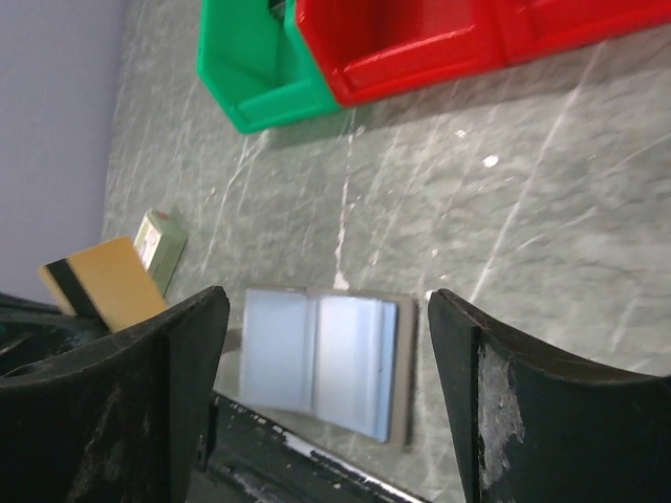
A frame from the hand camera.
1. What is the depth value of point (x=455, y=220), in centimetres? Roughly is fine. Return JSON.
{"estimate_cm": 27}
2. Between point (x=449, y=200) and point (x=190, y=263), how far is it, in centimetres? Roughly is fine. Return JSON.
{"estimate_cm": 32}
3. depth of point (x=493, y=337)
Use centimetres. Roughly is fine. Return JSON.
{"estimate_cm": 9}
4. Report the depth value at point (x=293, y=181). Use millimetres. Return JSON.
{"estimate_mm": 374}
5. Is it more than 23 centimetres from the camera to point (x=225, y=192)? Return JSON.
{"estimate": true}
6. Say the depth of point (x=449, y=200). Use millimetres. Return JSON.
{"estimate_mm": 274}
